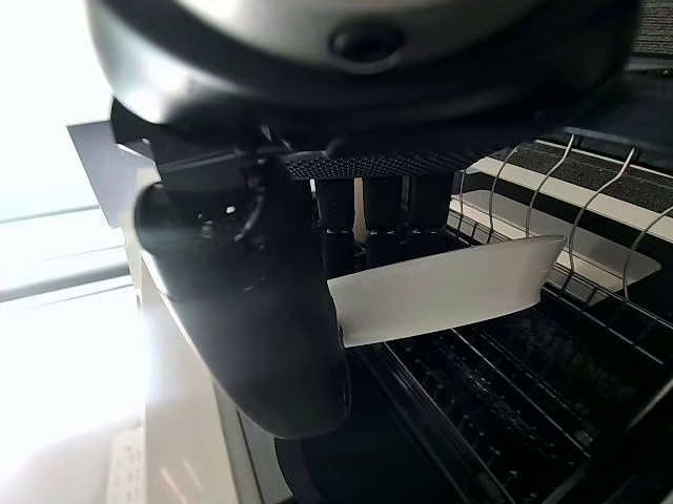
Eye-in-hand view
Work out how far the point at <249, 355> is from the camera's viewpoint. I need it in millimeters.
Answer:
71 mm.
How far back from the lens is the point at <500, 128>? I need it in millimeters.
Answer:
53 mm.
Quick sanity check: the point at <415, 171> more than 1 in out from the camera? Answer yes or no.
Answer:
Yes.
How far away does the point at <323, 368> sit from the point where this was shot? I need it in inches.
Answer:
3.1 in.
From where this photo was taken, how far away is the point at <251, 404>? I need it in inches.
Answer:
3.1 in.
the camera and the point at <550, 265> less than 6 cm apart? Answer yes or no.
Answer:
No.
